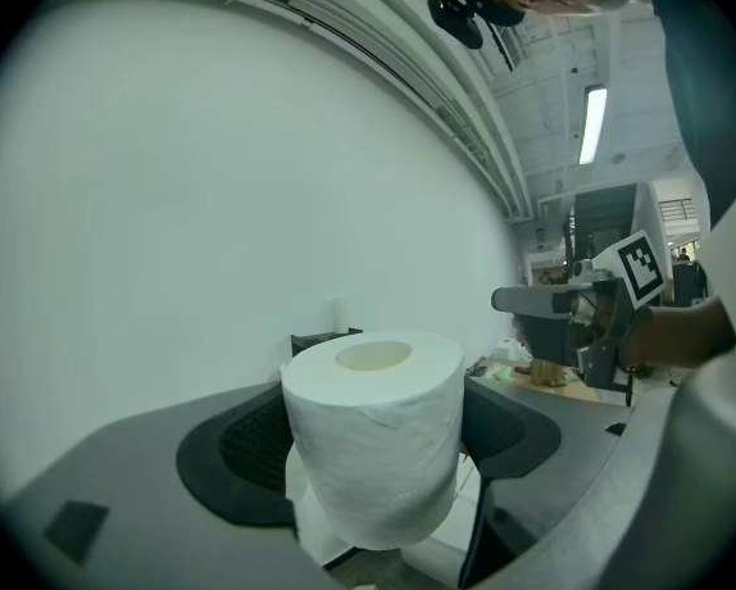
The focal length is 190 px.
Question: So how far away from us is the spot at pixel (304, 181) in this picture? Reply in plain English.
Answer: From the viewpoint of this photo, the spot at pixel (304, 181) is 51.1 cm away.

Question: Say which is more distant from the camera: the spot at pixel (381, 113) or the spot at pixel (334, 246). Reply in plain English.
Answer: Of the spot at pixel (381, 113) and the spot at pixel (334, 246), the one farther from the camera is the spot at pixel (381, 113).

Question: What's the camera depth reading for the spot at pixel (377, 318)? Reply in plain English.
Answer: Along the camera's viewing axis, the spot at pixel (377, 318) is 69.5 cm out.

